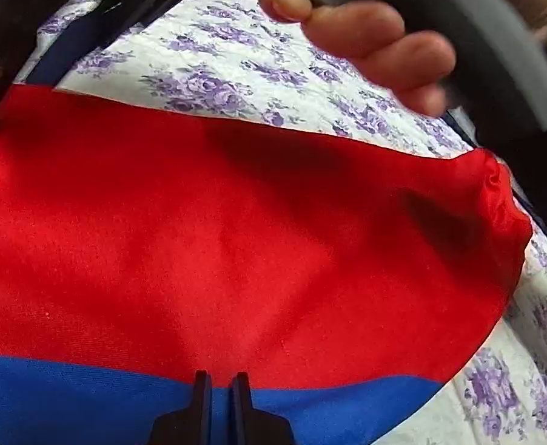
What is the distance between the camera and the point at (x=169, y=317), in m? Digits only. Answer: 0.116
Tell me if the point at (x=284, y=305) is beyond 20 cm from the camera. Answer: nope
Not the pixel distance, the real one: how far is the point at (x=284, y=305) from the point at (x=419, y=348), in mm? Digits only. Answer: 67
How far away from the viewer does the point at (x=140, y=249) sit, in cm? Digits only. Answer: 12.8
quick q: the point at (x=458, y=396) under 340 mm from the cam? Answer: yep
